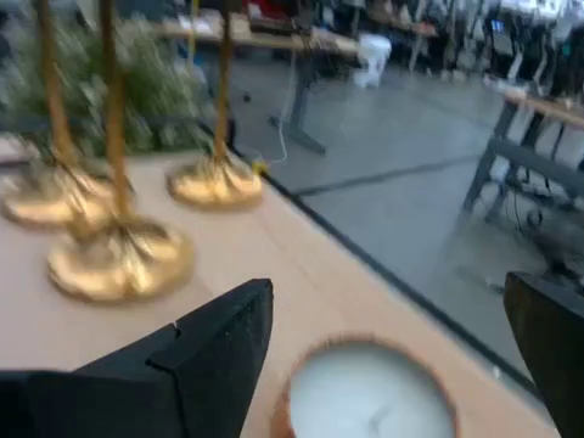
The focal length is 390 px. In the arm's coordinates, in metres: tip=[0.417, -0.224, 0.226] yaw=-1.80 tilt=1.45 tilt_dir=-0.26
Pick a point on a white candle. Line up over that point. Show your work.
White candle: at (368, 396)
Spot straight below the gripper: (356, 393)
Offset right in the picture ≈ 0.004 m
Offset up in the picture ≈ 0.000 m
Picture right, in the arm's axes = (cos(yaw), sin(yaw)) = (cos(-1.80), sin(-1.80)) = (-0.227, -0.974)
Picture up, in the arm's axes = (-sin(yaw), cos(yaw)) = (0.974, -0.227)
Move = offset right × picture right + offset up × picture up = 0.004 × (-0.227, -0.974) + 0.000 × (0.974, -0.227) = (-0.001, -0.004) m
Goal = tip + move = (0.417, -0.224) + (-0.001, -0.004) = (0.416, -0.228) m
Length of the move = √((-0.001)² + (-0.004)²) = 0.004 m
Lined up before moving (within 0.02 m)? 0.004 < 0.02, so yes
